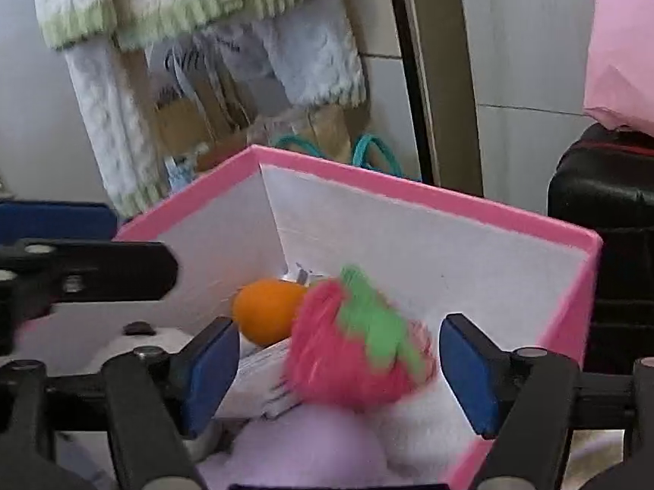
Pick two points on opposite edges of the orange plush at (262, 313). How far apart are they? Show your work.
Physical span ~ 4.0 cm
Opposite edges: (252, 342), (276, 277)
Span in pixels = sqrt((276 - 252)**2 + (342 - 277)**2) = 69 px
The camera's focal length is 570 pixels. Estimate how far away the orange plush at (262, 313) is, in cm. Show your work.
Depth = focal length * physical span / span in pixels = 570 * 4.0 / 69 = 33.0 cm
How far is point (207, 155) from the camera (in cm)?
119.2
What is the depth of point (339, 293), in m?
0.25
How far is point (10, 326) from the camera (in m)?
0.12
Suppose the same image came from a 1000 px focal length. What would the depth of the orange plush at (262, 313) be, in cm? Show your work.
Depth = focal length * physical span / span in pixels = 1000 * 4.0 / 69 = 58.0 cm
